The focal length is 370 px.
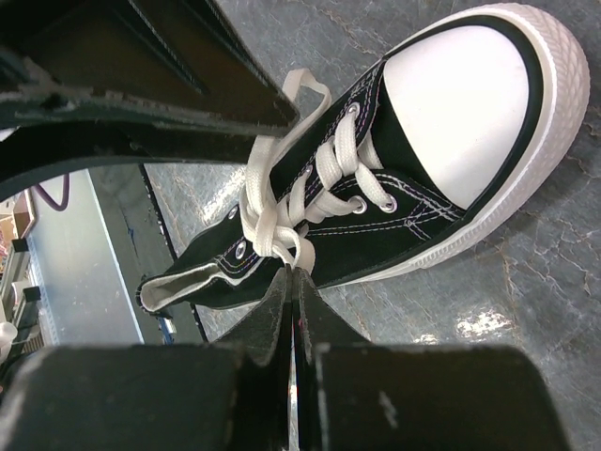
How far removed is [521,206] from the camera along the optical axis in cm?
15.4

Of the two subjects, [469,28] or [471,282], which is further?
[471,282]

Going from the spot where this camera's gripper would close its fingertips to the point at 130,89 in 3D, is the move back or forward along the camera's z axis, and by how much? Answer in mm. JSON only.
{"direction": "back", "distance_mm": 37}

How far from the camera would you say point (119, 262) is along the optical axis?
437 mm

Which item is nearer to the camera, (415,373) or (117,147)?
(415,373)

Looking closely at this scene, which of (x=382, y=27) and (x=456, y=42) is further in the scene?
(x=382, y=27)

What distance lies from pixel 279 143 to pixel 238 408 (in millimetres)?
164

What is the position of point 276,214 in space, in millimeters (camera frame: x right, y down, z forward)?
(-10, -5, 165)

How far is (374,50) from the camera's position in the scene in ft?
0.63

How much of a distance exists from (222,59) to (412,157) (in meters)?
0.08

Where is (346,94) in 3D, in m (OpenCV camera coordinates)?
(0.022, -0.060, 0.168)

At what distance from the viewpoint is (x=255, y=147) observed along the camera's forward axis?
0.17m

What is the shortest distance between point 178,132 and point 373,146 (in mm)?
86

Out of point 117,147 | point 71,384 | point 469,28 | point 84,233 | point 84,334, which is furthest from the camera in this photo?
point 84,334

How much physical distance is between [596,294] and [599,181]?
0.04 meters

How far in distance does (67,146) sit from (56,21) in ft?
0.19

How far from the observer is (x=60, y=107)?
0.339ft

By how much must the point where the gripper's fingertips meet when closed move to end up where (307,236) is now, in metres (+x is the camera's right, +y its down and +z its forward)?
(0.006, -0.015, 0.045)

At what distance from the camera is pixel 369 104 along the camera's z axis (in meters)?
0.15

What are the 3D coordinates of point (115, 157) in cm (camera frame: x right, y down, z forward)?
(-7.8, -2.9, 15.5)

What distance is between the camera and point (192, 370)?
0.108 feet

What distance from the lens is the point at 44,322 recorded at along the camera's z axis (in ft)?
2.31

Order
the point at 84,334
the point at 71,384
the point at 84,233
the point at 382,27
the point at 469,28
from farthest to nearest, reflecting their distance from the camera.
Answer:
the point at 84,334
the point at 84,233
the point at 382,27
the point at 469,28
the point at 71,384

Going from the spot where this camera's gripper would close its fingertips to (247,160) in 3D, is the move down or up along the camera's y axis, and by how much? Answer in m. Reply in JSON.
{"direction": "up", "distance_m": 0.052}

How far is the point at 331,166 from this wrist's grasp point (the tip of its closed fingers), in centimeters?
4.8

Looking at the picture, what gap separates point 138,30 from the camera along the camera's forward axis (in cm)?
11.6

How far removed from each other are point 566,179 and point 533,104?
0.05 m
